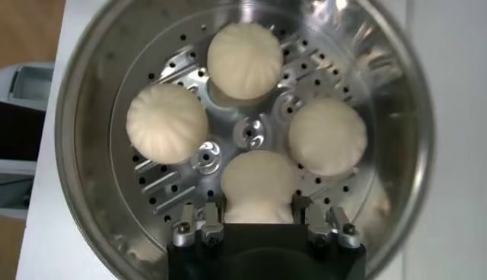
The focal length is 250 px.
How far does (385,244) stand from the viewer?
7.52 inches

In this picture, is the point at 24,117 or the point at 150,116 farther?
the point at 24,117

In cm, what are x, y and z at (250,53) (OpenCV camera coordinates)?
(0.4, -7.9, 22.5)

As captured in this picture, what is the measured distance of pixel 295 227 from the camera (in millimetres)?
163

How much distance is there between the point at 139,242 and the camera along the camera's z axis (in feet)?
0.740

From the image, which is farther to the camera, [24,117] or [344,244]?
[24,117]

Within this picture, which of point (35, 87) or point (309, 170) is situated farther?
point (35, 87)

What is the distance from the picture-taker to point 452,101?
1.185ft

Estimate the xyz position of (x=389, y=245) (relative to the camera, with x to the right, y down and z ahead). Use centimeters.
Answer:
(11.0, 8.0, 19.0)

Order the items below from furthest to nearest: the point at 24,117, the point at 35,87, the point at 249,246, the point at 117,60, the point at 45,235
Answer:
the point at 35,87
the point at 24,117
the point at 45,235
the point at 117,60
the point at 249,246

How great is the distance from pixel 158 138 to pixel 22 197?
100.0 cm

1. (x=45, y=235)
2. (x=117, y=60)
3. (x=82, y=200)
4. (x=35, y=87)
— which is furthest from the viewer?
(x=35, y=87)

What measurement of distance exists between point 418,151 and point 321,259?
0.129 meters

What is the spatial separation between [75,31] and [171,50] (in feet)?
0.861

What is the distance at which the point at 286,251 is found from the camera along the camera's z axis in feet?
0.453

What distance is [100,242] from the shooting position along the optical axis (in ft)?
0.582

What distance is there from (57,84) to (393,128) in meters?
0.484

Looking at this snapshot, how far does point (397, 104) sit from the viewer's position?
0.720ft

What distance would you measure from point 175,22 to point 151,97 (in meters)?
0.098

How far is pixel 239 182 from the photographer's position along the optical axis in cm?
22.4

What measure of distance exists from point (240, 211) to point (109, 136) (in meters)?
0.152

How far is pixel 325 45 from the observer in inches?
10.43

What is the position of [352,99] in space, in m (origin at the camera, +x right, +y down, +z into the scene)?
(0.110, -0.043, 0.259)
